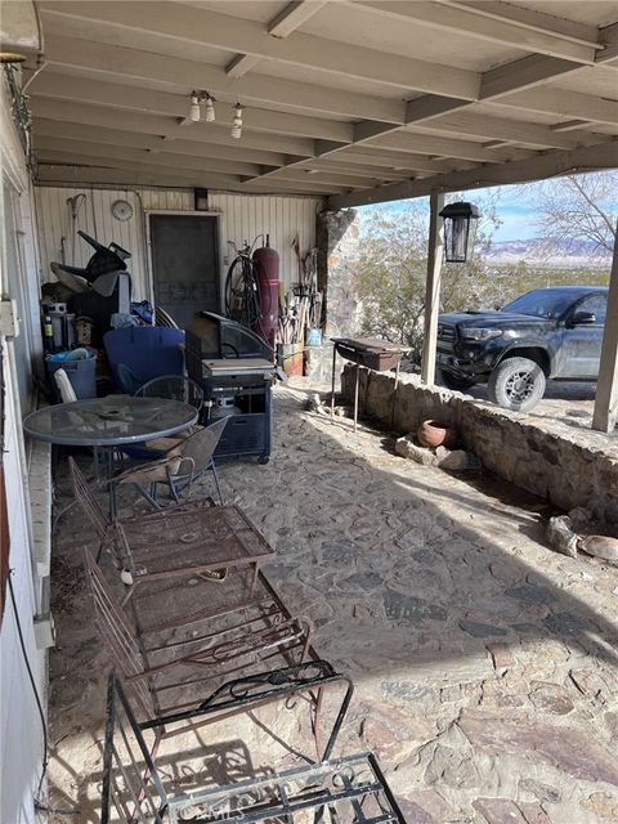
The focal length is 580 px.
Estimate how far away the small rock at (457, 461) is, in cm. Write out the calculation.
Edge pixels: (435, 458), (479, 464)
Physical size ≈ 37.4 cm
Apparent size = √((479 − 435)² + (464 − 458)²) = 44 px
Depth = focal length × physical size / apparent size = 580 × 37.4 / 44 = 493.0 cm
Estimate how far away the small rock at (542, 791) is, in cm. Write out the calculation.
Edge pixels: (519, 781), (559, 799)
Physical size ≈ 14.6 cm
Apparent size = √((559 − 519)² + (799 − 781)²) = 44 px
Depth = focal length × physical size / apparent size = 580 × 14.6 / 44 = 192.5 cm
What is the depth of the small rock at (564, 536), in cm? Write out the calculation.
Edge pixels: (564, 515), (564, 555)
Physical size ≈ 24.1 cm
Apparent size = 555 − 515 = 40 px
Depth = focal length × physical size / apparent size = 580 × 24.1 / 40 = 349.4 cm
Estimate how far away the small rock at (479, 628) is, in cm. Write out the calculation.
Edge pixels: (458, 625), (506, 634)
Physical size ≈ 23.2 cm
Apparent size = √((506 − 458)² + (634 − 625)²) = 49 px
Depth = focal length × physical size / apparent size = 580 × 23.2 / 49 = 274.6 cm
